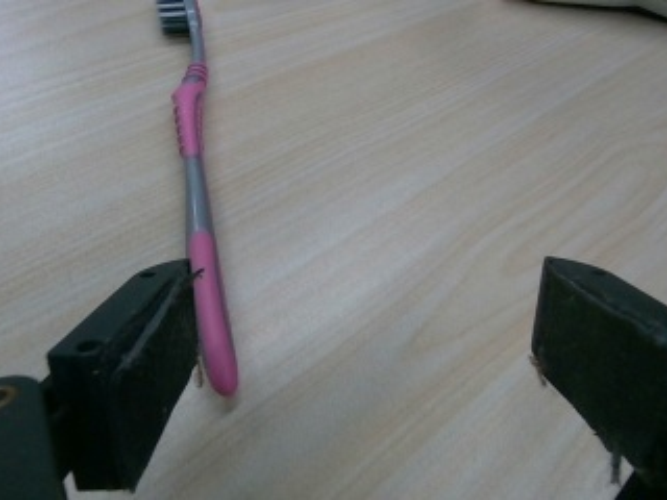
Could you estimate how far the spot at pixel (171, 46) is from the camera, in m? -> 0.194 m.
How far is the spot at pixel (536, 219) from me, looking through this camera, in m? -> 0.176 m.
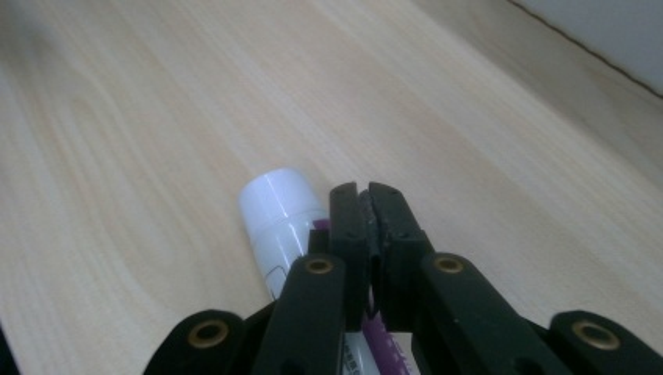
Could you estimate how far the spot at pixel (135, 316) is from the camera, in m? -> 0.128 m.
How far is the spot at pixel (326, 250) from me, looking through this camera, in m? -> 0.080 m.
